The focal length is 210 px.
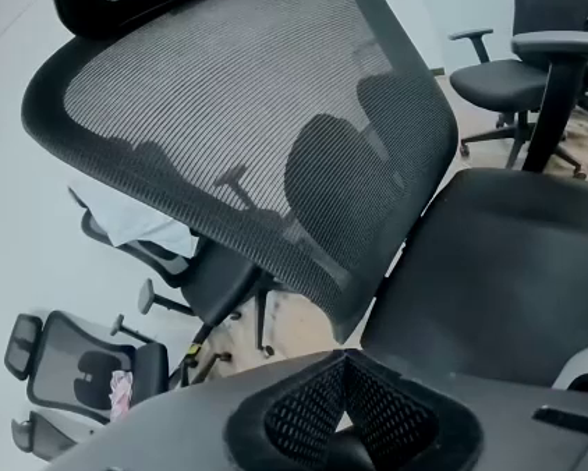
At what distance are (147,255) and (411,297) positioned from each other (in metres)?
1.06

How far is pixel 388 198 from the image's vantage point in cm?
28.0

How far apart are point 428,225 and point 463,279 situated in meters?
0.15

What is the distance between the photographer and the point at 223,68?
0.19 metres

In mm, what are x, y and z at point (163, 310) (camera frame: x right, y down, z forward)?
(-821, 441, 1214)

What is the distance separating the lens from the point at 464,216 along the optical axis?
32.8 centimetres

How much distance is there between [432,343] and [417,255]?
177mm

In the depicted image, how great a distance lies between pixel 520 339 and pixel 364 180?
0.31 m

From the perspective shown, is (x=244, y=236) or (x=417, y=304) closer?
(x=244, y=236)

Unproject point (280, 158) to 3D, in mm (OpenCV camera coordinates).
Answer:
(-15, -80, 216)

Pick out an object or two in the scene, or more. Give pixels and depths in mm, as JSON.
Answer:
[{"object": "seat", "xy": [525, 264], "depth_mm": 204}]

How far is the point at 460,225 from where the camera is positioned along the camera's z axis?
0.33 m

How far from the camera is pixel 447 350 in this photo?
221 mm

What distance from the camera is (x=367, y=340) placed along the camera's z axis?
31.9cm

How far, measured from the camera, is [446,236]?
0.34m

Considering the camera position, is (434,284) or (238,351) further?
(238,351)

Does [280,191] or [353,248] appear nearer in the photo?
[280,191]

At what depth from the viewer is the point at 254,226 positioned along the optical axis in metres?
0.21
